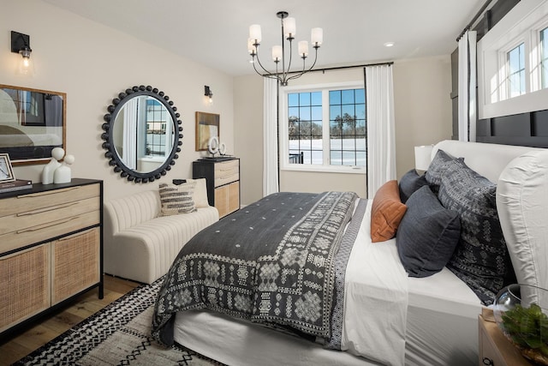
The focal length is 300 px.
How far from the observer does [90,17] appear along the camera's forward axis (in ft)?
9.87

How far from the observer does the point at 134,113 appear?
357cm

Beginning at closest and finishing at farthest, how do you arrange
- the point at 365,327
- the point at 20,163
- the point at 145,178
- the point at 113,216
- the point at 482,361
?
the point at 482,361 < the point at 365,327 < the point at 20,163 < the point at 113,216 < the point at 145,178

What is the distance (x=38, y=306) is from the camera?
210 cm

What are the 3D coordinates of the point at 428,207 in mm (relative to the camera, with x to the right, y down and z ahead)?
(834, 134, 1634)

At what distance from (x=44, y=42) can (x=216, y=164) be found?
7.91 feet

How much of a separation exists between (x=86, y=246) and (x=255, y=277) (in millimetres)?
1626

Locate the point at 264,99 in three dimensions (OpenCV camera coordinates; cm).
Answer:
(-18, -148, 541)

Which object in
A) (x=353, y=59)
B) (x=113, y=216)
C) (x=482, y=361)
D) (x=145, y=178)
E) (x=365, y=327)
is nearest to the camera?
(x=482, y=361)

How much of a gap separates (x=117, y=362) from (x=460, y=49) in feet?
13.8

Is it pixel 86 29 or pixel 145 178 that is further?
pixel 145 178

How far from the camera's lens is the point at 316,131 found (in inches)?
213

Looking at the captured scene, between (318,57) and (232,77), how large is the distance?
1832 mm

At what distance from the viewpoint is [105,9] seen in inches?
111

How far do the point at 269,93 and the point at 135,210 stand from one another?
318cm

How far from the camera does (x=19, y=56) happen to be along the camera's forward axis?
2.47 metres

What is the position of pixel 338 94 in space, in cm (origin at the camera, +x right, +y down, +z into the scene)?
(111, -151, 518)

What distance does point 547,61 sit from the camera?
6.33 ft

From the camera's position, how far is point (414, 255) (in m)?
1.52

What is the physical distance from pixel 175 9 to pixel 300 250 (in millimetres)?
2573

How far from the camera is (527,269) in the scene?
3.88 ft

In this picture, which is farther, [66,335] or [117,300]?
[117,300]
